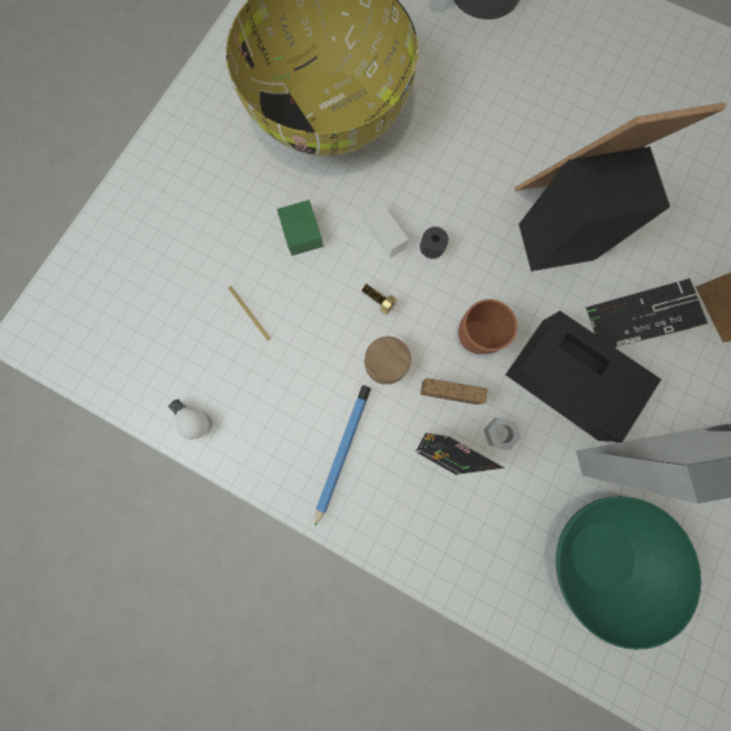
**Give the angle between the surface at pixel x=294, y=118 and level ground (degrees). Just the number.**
1

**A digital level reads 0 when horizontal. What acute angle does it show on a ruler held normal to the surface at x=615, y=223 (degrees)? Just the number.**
0

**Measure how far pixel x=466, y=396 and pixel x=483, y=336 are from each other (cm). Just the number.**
6.8

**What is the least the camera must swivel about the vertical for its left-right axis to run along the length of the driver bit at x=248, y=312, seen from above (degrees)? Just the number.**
52

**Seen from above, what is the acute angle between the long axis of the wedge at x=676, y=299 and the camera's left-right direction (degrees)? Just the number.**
14

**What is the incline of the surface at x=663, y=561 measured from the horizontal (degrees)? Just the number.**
44

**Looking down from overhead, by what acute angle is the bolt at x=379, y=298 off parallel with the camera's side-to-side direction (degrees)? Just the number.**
37

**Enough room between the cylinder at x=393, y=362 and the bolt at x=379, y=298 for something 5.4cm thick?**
No.

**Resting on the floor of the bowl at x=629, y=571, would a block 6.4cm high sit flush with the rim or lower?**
No.

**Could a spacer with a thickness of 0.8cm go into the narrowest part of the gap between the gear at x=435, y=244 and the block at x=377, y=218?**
Yes.

